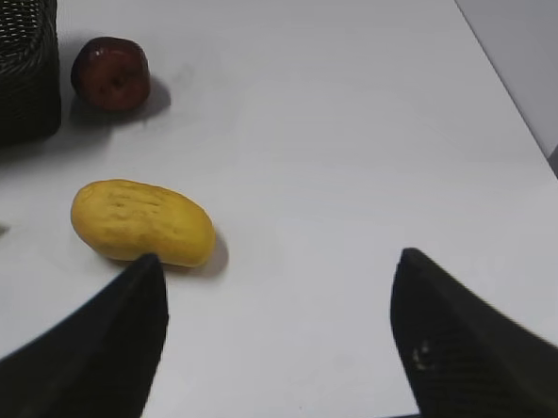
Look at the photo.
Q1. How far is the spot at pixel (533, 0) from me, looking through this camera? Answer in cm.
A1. 43.2 cm

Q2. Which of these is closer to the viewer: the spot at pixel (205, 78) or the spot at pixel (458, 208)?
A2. the spot at pixel (458, 208)

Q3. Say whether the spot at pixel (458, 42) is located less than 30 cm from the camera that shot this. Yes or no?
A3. no

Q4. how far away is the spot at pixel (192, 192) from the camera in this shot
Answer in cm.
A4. 40.6 cm

